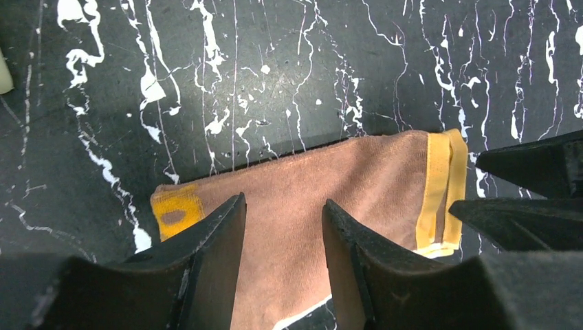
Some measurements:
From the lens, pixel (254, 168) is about 213 millimeters away.
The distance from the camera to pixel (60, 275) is 36 millimeters.
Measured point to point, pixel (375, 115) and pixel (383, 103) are 13 millimeters apart.
